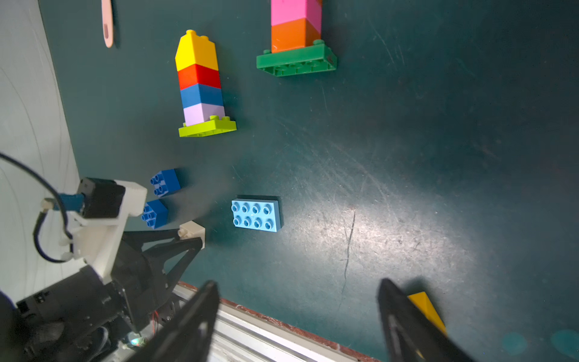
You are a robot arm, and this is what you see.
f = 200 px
From the camera's point of view, which is nearer: the surface at 172,174 or the surface at 359,293?
(A) the surface at 172,174 (B) the surface at 359,293
Answer: B
In this picture, how far from the camera is the surface at 524,289?
(A) 7.5 centimeters (B) 14.2 centimeters (C) 4.0 centimeters
Answer: B
Checking: how far is the surface at 108,27 from my camera right now?
(A) 64.1 centimeters (B) 9.5 centimeters (C) 17.9 centimeters (D) 33.9 centimeters
Answer: D
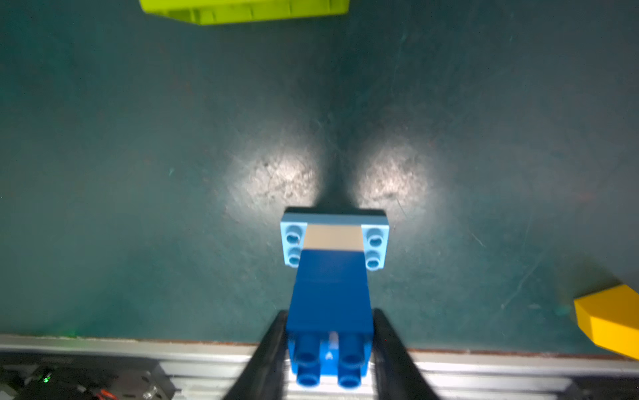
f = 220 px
From the camera's point of view, which is nearer: the surface at 245,25 or the surface at 248,317?
(A) the surface at 245,25 (B) the surface at 248,317
Answer: A
In this picture, how far from the camera is the surface at 391,80?
(A) 5.5 centimeters (B) 10.3 centimeters (C) 19.5 centimeters
Answer: B
Checking: how far is the surface at 113,16 from my camera right now?
(A) 22.4 centimeters (B) 34.0 centimeters (C) 14.8 centimeters (D) 9.8 centimeters
Answer: D
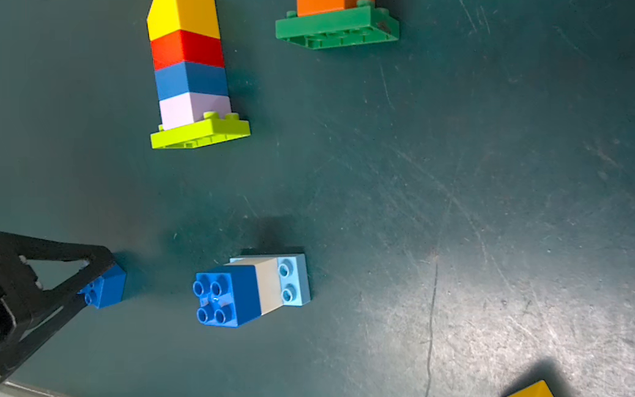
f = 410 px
From the camera's point of view, which is nearer: the surface at 268,287 or the surface at 475,90?
(A) the surface at 268,287 (B) the surface at 475,90
Answer: B
In this picture, how far from the camera is the surface at 206,23?
(A) 19.0 centimeters (B) 52.5 centimeters (C) 87.3 centimeters (D) 31.6 centimeters
Answer: D
Checking: how far is the surface at 454,393 from my camera right now?
(A) 2.6 centimeters (B) 5.4 centimeters (C) 11.2 centimeters (D) 23.3 centimeters
Answer: D
